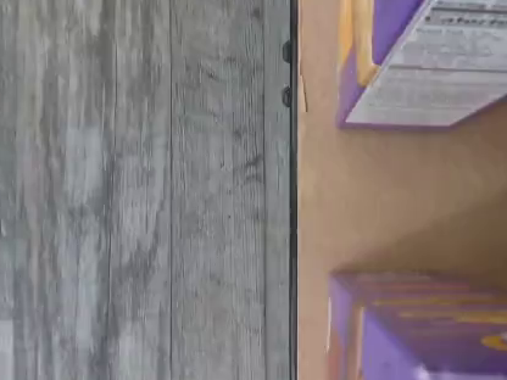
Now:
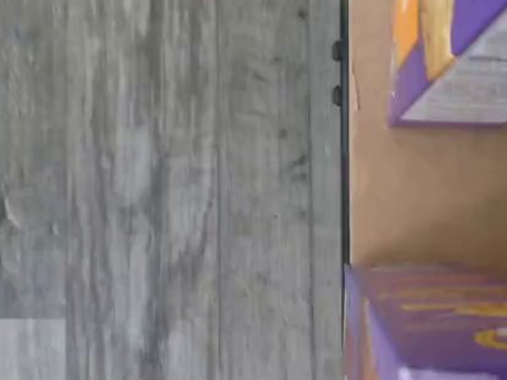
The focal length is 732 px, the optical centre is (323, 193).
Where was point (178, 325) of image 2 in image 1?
[128, 327]
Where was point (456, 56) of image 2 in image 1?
[378, 65]
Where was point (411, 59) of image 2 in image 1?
[348, 63]
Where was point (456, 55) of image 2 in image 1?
[377, 64]
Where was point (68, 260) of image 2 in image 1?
[17, 261]
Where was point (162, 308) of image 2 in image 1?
[113, 310]
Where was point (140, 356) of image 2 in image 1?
[90, 358]
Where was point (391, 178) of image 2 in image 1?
[339, 181]
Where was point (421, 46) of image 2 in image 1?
[354, 52]
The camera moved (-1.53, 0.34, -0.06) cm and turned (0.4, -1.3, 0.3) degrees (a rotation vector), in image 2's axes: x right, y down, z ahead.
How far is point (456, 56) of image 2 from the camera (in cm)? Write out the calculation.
Same point in image 1: (378, 65)
Lens distortion: small
Without the rotation = (378, 65) rotated by (-0.4, 1.3, -0.3) degrees = (394, 70)
Shift in x = 394 - 456 = -62 px
Pixels from centre = 394 - 323 = 71 px
Depth = (focal length * move right - pixels from centre * move ahead) / shift = (732 * (-1.53) - 71 * (-0.06)) / (-62) = (-1119.96 - (-4.26)) / (-62) = -1115.7 / (-62) = 18.0 cm
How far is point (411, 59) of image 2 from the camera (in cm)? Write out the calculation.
Same point in image 1: (348, 63)
Lens distortion: small
Without the rotation = (348, 63) rotated by (-0.4, 1.3, -0.3) degrees = (364, 68)
Shift in x = 364 - 411 = -47 px
Pixels from centre = 364 - 323 = 41 px
Depth = (focal length * move right - pixels from centre * move ahead) / shift = (732 * (-1.53) - 41 * (-0.06)) / (-47) = (-1119.96 - (-2.46)) / (-47) = -1117.5 / (-47) = 23.8 cm
